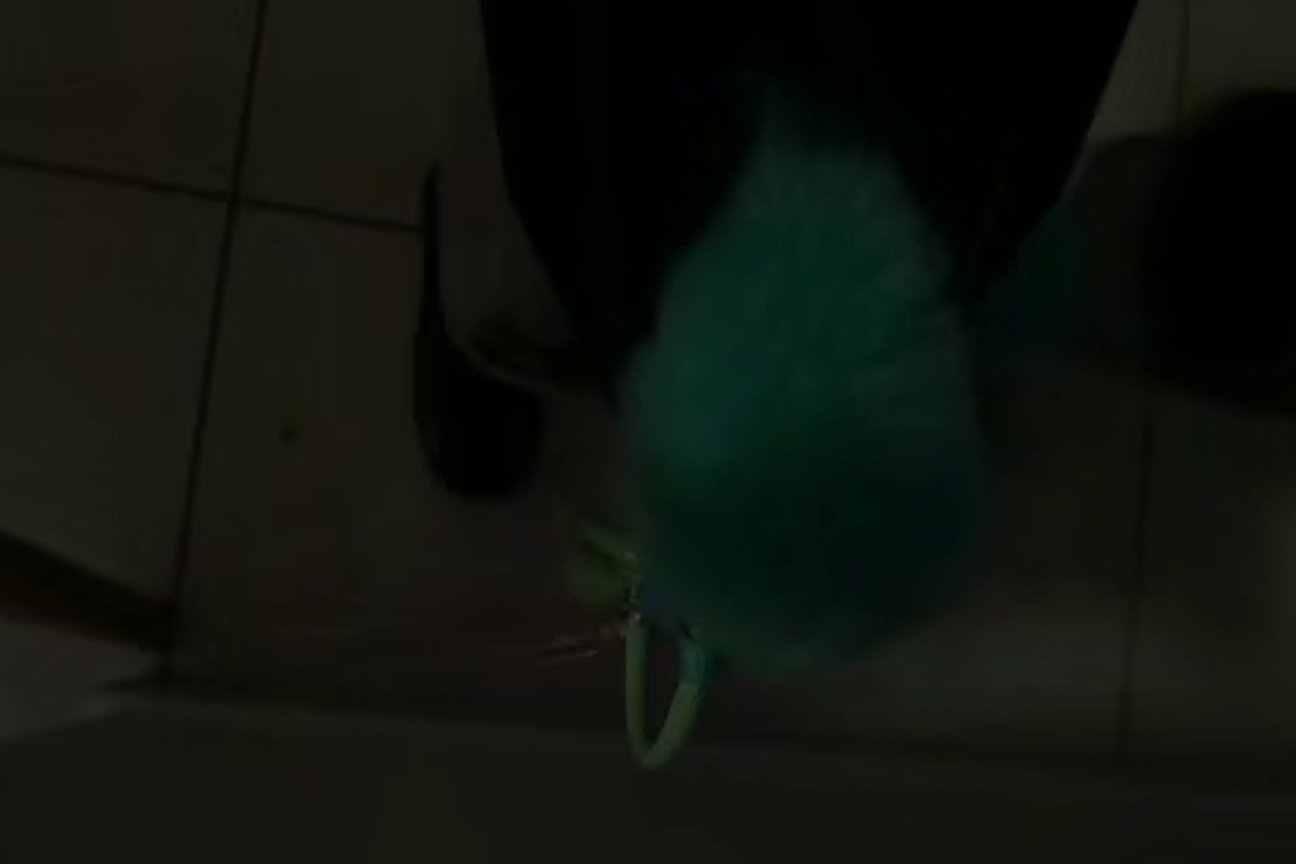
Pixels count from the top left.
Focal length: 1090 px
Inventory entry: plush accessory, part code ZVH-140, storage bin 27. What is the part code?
ZVH-140
What's the range from the camera to the green fluffy keychain located at <816, 471>? Give it in millimetres. A rough figure will do. Number only.
72
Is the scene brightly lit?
No, it's very dark.
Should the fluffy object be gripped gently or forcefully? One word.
Gently
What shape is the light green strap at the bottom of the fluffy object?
It is a narrow U-shaped loop.
Width of the green fluffy keychain located at <816, 471> please. Give it in millimetres. A rough figure will do. Number only.
25
Roughly how long would you say the green fluffy keychain located at <816, 471> is? Give it in millimetres. A rough figure will do. Number only.
35
